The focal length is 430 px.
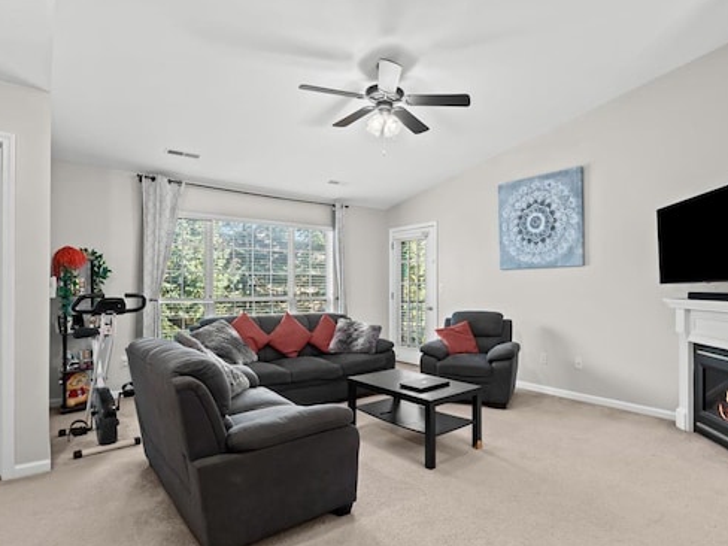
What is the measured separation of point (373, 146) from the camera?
503cm

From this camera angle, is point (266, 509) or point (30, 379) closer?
point (266, 509)

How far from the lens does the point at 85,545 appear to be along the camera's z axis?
6.93 feet

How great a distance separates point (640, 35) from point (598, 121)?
1161mm

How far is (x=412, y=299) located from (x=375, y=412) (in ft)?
11.4

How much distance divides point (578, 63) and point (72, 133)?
15.1 ft

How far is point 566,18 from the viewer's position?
120 inches

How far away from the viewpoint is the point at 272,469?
6.62 feet

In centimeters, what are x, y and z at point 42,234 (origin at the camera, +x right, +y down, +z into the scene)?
(-214, -25, 305)

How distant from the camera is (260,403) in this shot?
282 cm

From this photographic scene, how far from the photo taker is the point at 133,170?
5128 mm

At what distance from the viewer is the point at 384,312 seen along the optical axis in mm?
7135

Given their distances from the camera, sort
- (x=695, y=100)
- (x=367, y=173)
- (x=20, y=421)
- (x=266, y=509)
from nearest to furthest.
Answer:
(x=266, y=509)
(x=20, y=421)
(x=695, y=100)
(x=367, y=173)

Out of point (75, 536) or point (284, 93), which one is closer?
point (75, 536)

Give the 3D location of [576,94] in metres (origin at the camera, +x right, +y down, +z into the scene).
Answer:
(2.09, -1.74, 4.13)

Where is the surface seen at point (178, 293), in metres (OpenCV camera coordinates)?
(-2.26, 0.26, 5.45)

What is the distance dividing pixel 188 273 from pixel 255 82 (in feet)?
9.13

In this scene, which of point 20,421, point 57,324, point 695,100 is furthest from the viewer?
point 57,324

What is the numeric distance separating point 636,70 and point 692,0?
0.84m

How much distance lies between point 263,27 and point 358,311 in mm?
4523

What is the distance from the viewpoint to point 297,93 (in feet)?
12.6

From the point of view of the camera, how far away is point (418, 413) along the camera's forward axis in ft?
11.3

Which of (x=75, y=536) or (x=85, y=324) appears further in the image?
(x=85, y=324)
